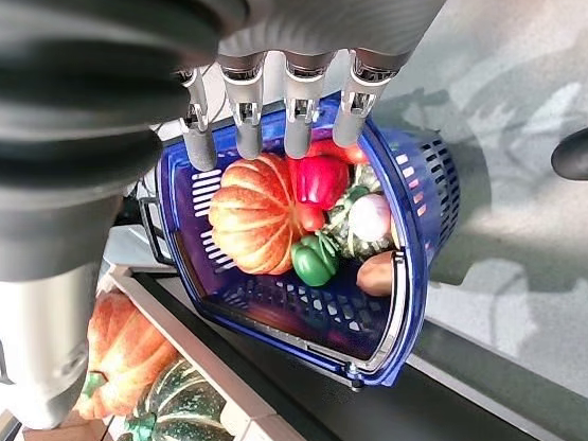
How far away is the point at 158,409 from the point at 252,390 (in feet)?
0.49

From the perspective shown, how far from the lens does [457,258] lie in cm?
70.0

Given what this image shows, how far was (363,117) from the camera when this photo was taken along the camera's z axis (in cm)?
16.5

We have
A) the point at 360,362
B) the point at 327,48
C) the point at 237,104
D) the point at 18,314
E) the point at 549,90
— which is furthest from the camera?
the point at 549,90

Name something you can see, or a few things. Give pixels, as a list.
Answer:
- orange pumpkin [123,355]

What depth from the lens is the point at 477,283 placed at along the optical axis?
689mm

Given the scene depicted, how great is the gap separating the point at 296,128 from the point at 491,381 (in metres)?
0.75

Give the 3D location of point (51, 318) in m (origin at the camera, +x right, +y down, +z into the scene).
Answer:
(-0.047, 0.019, 0.062)

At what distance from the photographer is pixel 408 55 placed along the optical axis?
0.12 m

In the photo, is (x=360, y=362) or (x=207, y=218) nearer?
(x=360, y=362)

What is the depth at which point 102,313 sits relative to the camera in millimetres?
575

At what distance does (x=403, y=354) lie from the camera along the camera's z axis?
1.189 feet

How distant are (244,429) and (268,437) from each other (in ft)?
0.12

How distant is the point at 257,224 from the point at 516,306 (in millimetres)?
510

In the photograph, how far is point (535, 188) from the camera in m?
0.59

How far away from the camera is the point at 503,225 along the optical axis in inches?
24.95

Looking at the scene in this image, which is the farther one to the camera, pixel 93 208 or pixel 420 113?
pixel 420 113

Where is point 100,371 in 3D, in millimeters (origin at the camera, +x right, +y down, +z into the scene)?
(-333, 259, 547)
